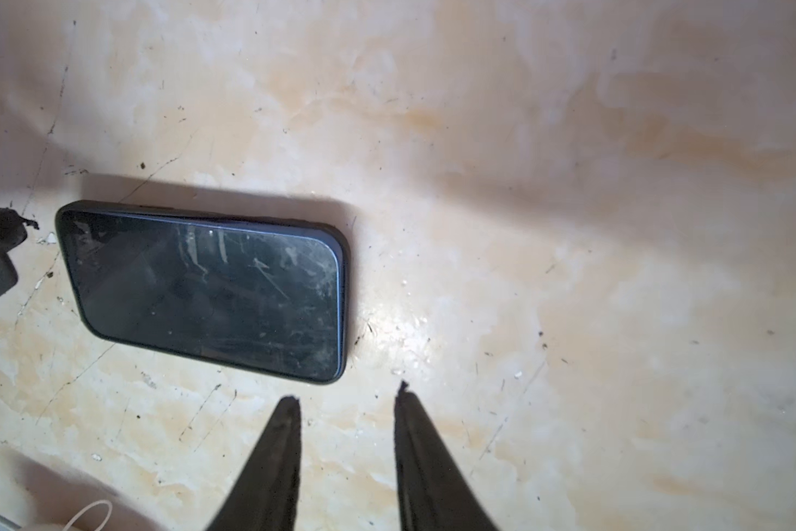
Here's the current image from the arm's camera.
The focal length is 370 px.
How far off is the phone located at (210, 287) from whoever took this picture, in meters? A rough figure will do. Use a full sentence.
The phone located at (210, 287) sits 0.17 m from the camera.
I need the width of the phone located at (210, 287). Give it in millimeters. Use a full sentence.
The real-world width of the phone located at (210, 287) is close to 75 mm.
